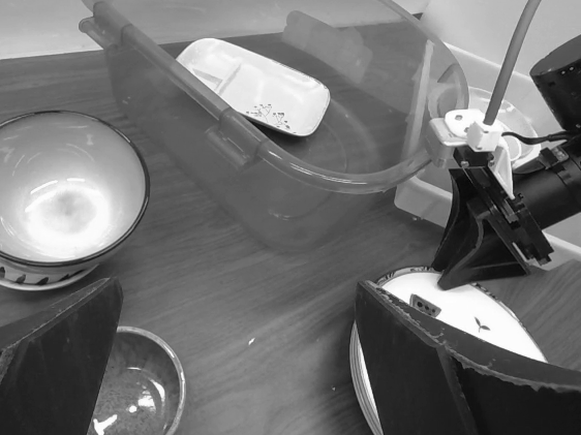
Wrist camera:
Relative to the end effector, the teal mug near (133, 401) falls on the left.
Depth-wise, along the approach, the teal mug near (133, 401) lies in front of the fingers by 28 mm.
